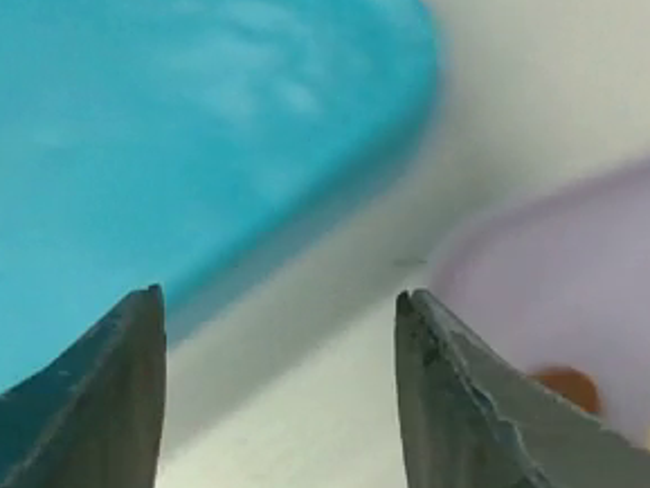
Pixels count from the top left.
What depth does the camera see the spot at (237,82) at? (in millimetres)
221 mm.
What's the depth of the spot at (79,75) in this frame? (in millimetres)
223 mm.
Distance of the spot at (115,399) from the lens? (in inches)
4.1 in.
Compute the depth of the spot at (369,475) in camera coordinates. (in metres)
0.274 m.
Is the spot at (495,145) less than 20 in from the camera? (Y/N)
Y.
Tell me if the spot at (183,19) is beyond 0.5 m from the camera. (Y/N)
N.
